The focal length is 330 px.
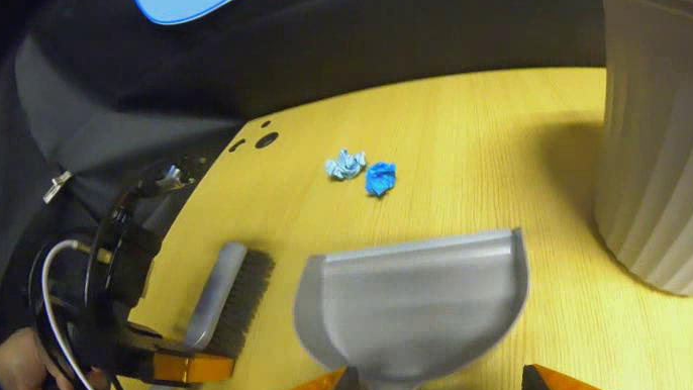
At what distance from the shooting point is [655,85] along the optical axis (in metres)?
0.096

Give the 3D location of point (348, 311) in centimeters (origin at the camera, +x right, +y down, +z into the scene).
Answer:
(-0.2, 11.9, 27.7)

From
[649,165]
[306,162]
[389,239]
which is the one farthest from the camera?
[306,162]

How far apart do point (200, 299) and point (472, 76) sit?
0.577 m

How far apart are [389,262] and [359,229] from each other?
7.0 centimetres

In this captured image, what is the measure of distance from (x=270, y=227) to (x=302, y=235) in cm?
6.3

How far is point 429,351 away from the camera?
0.219 m

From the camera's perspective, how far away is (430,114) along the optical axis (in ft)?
1.555

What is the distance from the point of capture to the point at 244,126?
761mm

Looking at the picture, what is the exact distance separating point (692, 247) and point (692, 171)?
2.66 inches

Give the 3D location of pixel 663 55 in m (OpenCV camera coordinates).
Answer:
(0.134, -0.084, 0.080)

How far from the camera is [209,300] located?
12.38 inches

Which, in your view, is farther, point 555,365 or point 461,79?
point 461,79

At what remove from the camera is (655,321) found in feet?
0.474

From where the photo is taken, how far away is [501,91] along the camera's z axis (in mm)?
458

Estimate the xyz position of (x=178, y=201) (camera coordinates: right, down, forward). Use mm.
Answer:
(-457, 4, 786)

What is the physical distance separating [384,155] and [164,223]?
680mm

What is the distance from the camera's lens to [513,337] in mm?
199

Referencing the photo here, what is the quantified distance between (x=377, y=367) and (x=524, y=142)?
334 mm

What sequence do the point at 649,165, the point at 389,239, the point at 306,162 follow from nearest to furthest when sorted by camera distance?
the point at 649,165, the point at 389,239, the point at 306,162

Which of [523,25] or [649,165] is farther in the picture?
[523,25]

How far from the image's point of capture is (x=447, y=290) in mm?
253

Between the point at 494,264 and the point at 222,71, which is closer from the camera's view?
the point at 494,264
